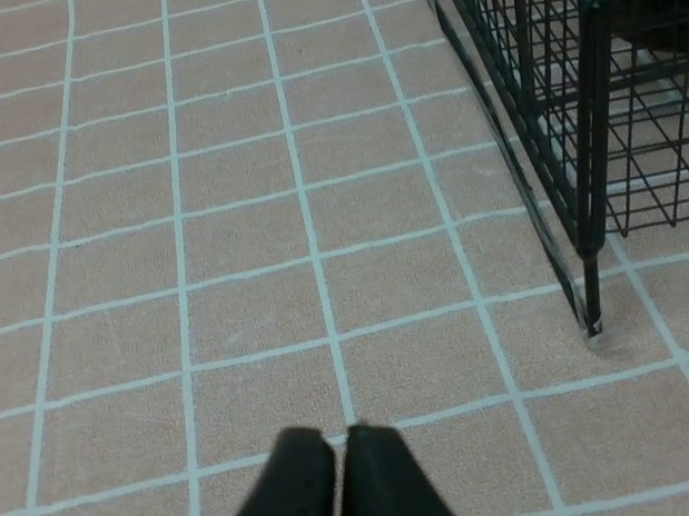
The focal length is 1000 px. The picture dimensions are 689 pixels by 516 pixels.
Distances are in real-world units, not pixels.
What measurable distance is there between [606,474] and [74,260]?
20.8cm

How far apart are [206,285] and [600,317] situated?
136mm

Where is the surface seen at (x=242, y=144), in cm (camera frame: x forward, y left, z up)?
(41.3, 4.2, 4.7)

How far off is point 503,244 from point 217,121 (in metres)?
0.146

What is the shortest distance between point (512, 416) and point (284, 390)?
71mm

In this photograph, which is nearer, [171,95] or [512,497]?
[512,497]

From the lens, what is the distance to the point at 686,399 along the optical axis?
0.290 meters

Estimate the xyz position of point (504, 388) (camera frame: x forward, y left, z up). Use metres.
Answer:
(0.303, -0.048, -0.039)

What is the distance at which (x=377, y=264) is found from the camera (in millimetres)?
350

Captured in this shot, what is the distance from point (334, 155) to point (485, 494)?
0.544ft

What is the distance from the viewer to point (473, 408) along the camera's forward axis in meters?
0.299

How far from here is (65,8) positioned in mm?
520

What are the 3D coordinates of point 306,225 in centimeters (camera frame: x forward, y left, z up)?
(37.1, 1.4, 1.2)

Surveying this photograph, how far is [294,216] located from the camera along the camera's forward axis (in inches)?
14.78

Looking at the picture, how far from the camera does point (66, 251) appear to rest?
1.251 feet

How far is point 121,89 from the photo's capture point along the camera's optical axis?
0.458m

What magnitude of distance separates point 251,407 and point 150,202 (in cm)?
11.7

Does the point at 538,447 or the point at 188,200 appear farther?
the point at 188,200

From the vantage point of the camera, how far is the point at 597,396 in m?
0.295

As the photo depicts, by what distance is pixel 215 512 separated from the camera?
0.944ft

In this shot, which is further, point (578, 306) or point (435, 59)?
point (435, 59)
